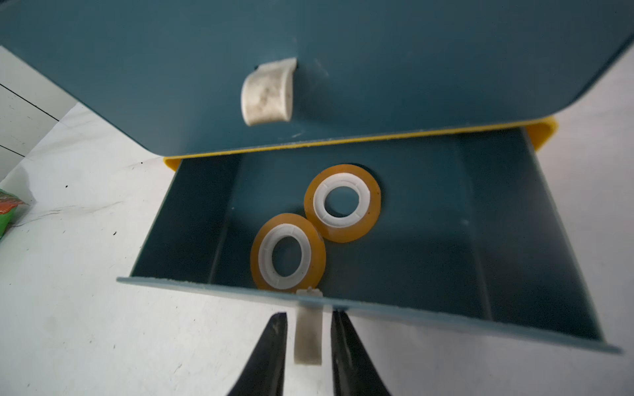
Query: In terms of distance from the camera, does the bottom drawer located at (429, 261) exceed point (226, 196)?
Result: nope
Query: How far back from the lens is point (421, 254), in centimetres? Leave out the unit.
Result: 13.8
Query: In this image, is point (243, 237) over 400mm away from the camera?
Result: nope
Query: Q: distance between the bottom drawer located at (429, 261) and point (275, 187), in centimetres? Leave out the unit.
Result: 12.3
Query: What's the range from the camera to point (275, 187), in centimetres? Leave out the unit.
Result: 18.7
